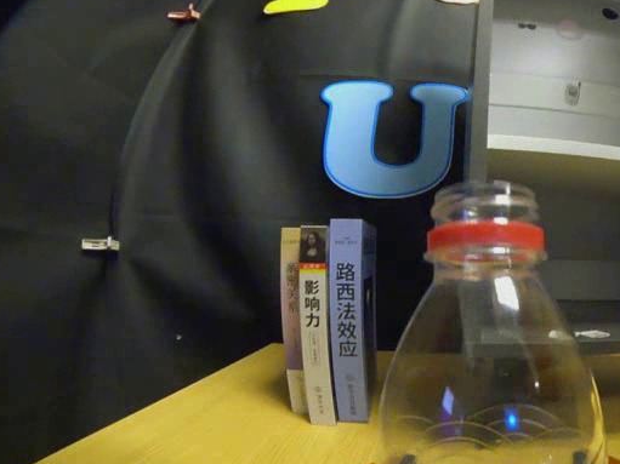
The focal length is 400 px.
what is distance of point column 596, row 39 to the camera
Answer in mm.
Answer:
~521mm
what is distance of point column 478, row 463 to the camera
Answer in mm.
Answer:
~66mm
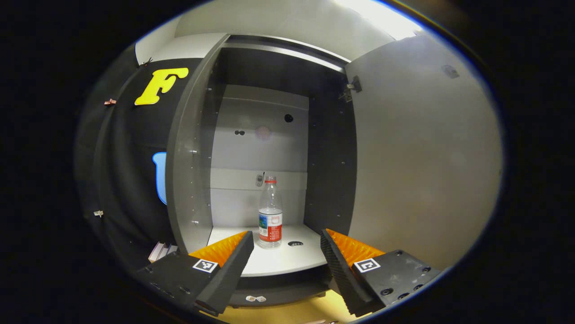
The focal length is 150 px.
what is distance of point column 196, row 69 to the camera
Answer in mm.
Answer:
~169mm
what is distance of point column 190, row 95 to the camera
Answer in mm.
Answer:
~169mm
